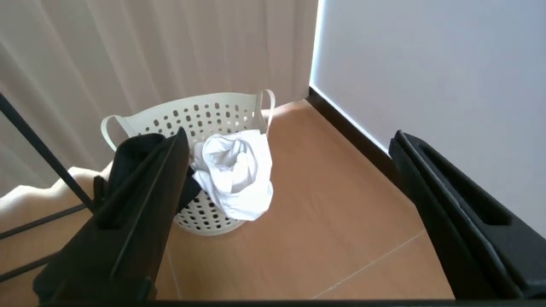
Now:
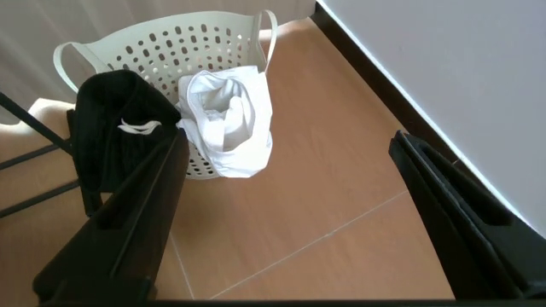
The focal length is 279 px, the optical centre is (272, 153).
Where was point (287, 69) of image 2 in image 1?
[288, 140]
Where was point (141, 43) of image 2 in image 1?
[166, 117]
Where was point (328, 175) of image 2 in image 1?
[327, 230]
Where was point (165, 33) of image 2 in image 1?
[185, 110]
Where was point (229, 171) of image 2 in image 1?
[235, 213]
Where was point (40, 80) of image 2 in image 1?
[77, 151]
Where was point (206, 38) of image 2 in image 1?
[218, 114]
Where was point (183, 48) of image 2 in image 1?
[199, 121]
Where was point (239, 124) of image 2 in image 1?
[244, 175]
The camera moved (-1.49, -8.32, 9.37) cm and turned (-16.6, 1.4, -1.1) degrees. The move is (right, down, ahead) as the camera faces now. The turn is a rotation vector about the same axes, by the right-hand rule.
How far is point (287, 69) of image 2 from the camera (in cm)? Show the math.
Same point in image 1: (288, 140)
Lens distortion: small
Corrected for the turn = (288, 140) rotated by (16.6, -1.4, 1.1) degrees = (283, 56)
Disparity in y = 56 - 69 = -13 px
Pixels from centre = 56 - 153 = -97 px
Depth = (focal length * move down - pixels from centre * move ahead) / disparity = (279 * (-8.32) - (-97) * 9.37) / (-13) = (-2321.28 - (-908.89)) / (-13) = -1412.39 / (-13) = 108.6 cm
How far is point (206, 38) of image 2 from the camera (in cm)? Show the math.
Same point in image 1: (218, 114)
Lens distortion: small
Corrected for the turn = (218, 114) rotated by (16.6, -1.4, 1.1) degrees = (207, 24)
Disparity in y = 24 - 38 = -14 px
Pixels from centre = 24 - 153 = -129 px
Depth = (focal length * move down - pixels from centre * move ahead) / disparity = (279 * (-8.32) - (-129) * 9.37) / (-14) = (-2321.28 - (-1208.73)) / (-14) = -1112.55 / (-14) = 79.5 cm
